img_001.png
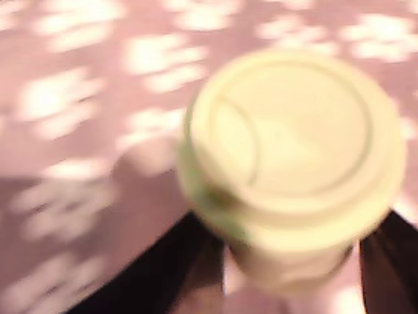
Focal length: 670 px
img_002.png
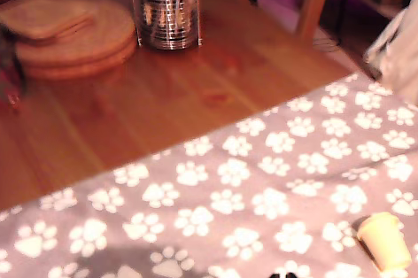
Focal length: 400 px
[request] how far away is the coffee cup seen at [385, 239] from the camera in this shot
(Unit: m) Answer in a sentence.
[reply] It's roughly 0.322 m from the lens.
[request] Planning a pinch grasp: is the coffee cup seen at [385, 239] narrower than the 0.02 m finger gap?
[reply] No
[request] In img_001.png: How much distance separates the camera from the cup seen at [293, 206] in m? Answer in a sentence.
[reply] I'd say 0.091 m.
